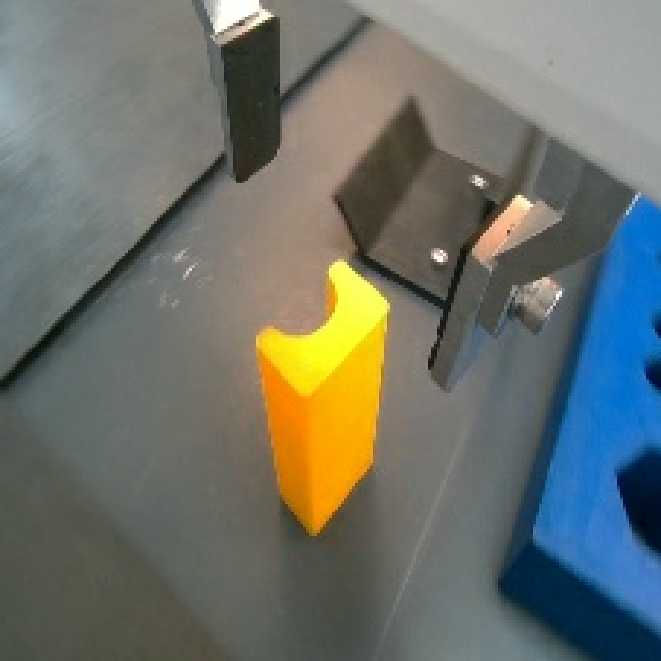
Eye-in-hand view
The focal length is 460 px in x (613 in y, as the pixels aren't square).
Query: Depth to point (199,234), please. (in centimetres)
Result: 35.0 cm
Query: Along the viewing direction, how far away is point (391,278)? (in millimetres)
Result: 326 mm
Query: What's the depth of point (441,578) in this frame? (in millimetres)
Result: 228 mm
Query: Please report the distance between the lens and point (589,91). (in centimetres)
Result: 6.4 cm
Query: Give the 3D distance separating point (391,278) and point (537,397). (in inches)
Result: 4.4 in
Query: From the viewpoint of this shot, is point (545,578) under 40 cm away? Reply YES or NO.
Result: YES
